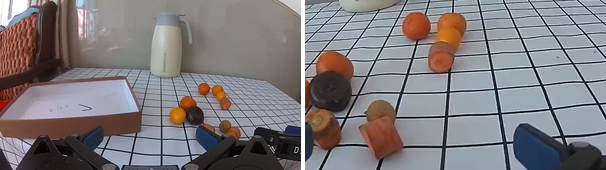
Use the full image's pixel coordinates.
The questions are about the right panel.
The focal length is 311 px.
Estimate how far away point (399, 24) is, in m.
0.499
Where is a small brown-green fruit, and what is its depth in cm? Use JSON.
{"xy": [379, 111], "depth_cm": 24.8}
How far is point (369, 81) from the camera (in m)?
0.342
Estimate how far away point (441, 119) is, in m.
0.265
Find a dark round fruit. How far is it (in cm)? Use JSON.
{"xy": [330, 91], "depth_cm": 28.8}
